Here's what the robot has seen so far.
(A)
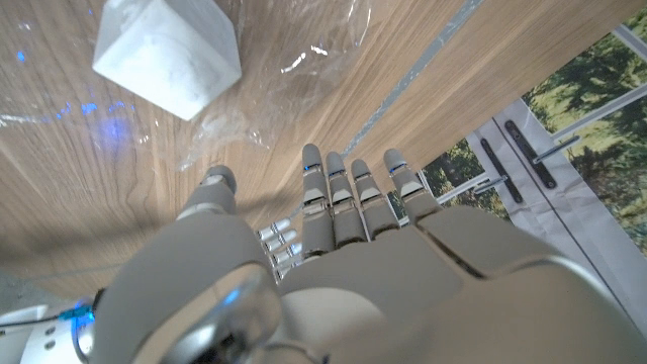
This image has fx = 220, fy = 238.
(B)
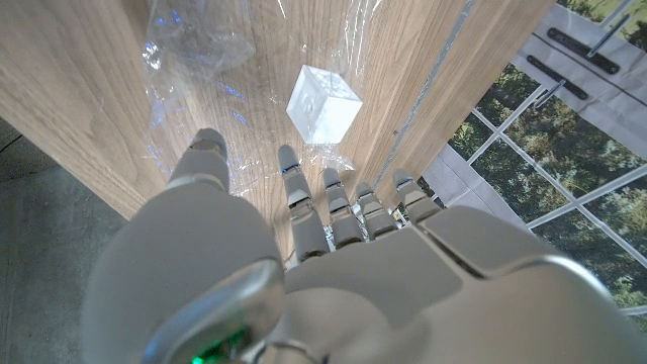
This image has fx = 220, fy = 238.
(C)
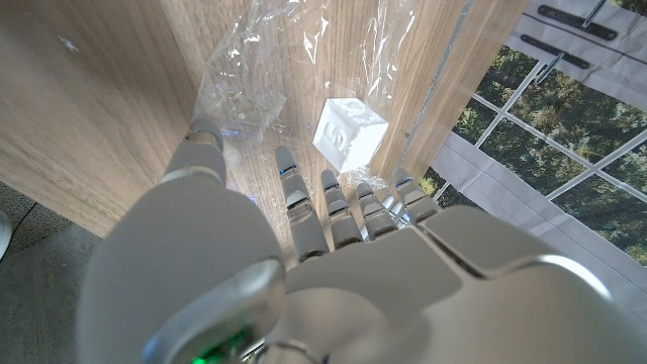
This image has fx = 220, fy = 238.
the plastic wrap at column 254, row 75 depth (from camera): 17.0 centimetres
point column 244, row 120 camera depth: 18.9 centimetres
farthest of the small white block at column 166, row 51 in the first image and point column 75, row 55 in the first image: point column 75, row 55 in the first image
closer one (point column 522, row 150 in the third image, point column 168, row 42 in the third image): point column 168, row 42 in the third image
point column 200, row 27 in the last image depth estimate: 13.1 centimetres
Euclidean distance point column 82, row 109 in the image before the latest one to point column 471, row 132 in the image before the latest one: 73.6 centimetres
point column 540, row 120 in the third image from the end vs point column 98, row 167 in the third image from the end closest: point column 98, row 167 in the third image from the end
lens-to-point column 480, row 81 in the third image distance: 55.6 centimetres
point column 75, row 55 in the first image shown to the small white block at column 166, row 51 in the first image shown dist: 9.4 centimetres
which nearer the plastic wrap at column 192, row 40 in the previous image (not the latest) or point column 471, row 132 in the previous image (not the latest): the plastic wrap at column 192, row 40 in the previous image (not the latest)
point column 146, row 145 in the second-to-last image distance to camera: 21.0 centimetres
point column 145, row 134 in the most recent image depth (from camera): 14.7 centimetres
